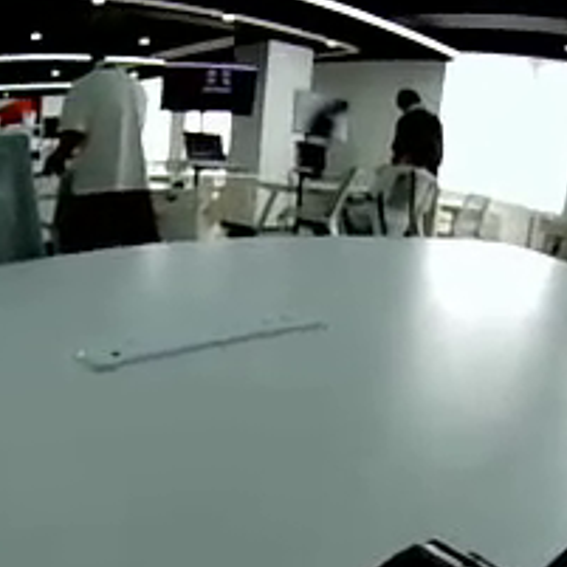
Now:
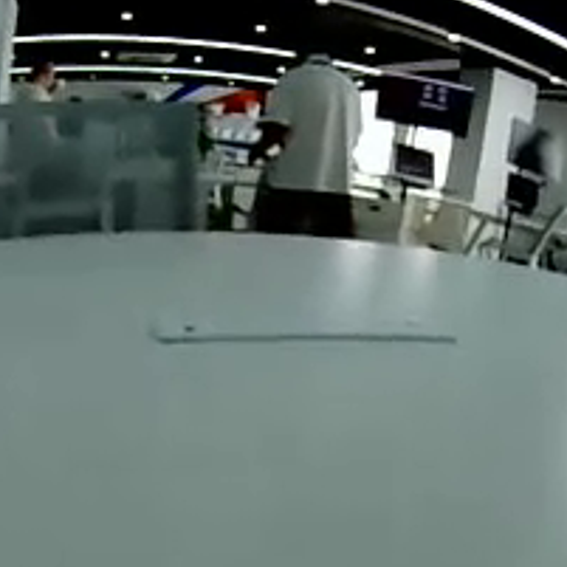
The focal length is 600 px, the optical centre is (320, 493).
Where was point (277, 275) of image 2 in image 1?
[154, 289]
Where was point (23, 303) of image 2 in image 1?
out of view
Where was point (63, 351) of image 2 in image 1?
[21, 393]
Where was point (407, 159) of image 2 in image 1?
[196, 144]
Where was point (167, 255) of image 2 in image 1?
[41, 287]
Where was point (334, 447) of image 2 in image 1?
[290, 429]
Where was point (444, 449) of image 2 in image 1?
[365, 415]
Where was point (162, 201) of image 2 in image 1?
[3, 233]
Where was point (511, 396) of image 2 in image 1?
[390, 362]
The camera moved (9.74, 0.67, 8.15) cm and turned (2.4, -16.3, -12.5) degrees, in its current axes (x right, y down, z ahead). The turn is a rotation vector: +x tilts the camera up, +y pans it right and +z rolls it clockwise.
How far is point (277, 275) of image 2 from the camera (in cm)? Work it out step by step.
Match in image 1: (154, 289)
Lens distortion: too large to triangulate
Depth by eye: about 65.9 cm
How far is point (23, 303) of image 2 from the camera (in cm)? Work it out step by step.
Match in image 1: out of view, so can't triangulate
Depth by eye: about 48.2 cm
